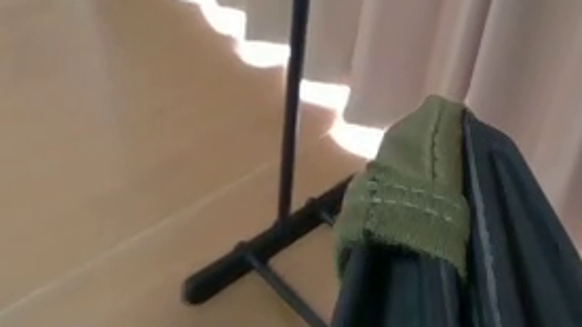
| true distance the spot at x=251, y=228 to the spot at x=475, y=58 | 455 mm |
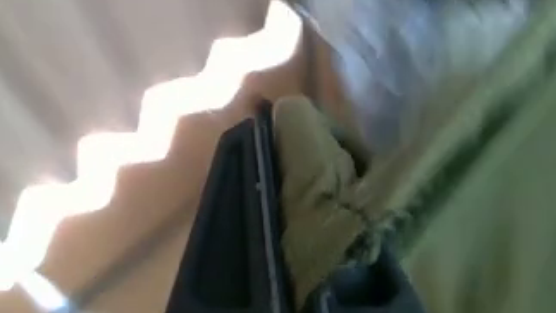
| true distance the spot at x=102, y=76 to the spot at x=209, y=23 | 244 mm |
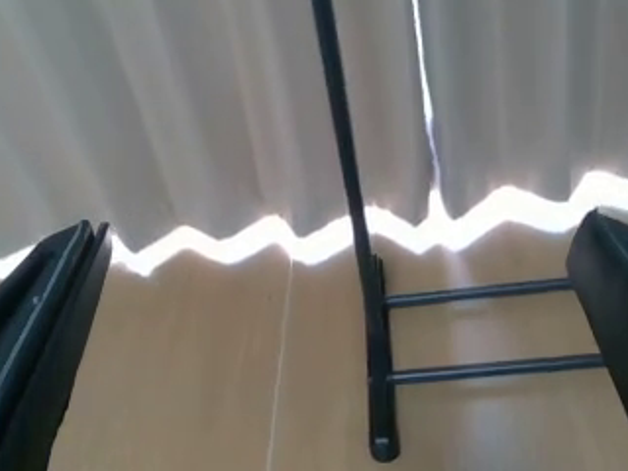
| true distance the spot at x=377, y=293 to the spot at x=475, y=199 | 279 mm |
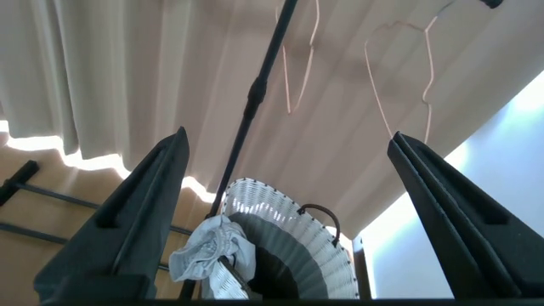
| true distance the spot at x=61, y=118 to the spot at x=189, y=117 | 486 mm |
